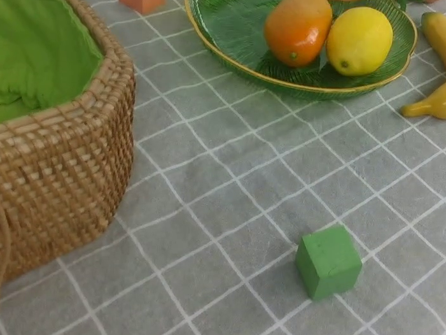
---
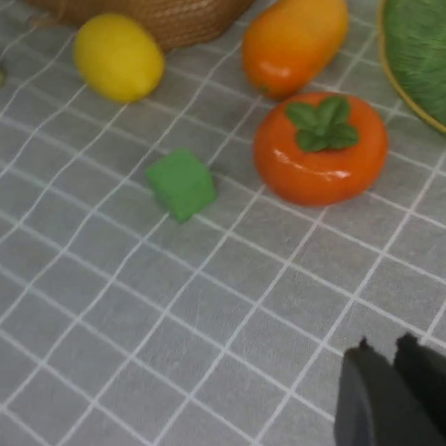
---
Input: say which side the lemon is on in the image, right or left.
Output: Left.
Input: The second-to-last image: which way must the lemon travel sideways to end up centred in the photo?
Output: Left.
